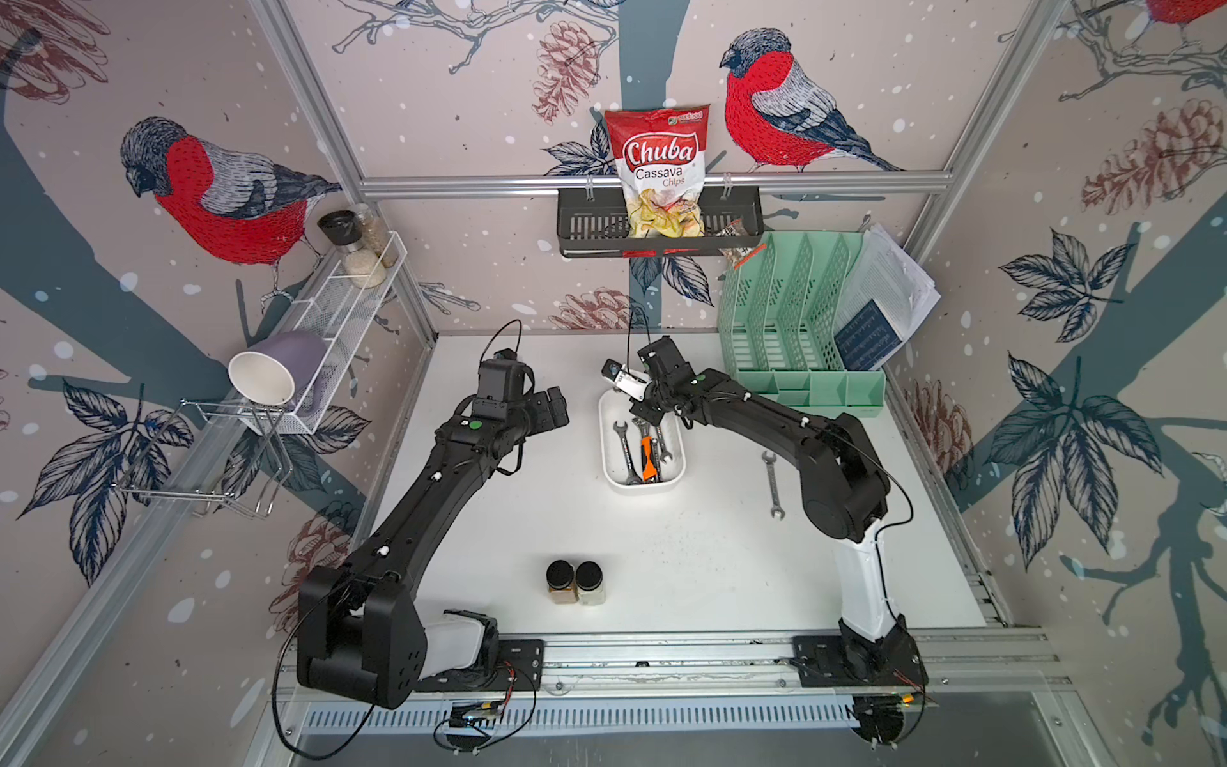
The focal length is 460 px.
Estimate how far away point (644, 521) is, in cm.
91.1
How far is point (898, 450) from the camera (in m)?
1.02
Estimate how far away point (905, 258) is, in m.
0.96
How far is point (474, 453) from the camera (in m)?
0.56
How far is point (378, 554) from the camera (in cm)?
43.7
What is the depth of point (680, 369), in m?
0.76
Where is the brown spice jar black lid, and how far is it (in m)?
(560, 574), 0.750 m
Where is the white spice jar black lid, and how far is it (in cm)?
(590, 589), 73.8 cm
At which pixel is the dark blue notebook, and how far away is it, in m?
(868, 335), 1.041 m
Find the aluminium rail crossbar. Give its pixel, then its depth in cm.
(864, 184), 95.4 cm
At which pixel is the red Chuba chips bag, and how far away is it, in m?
(664, 188), 0.858 m
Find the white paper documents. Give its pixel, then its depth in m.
(884, 270), 1.003 m
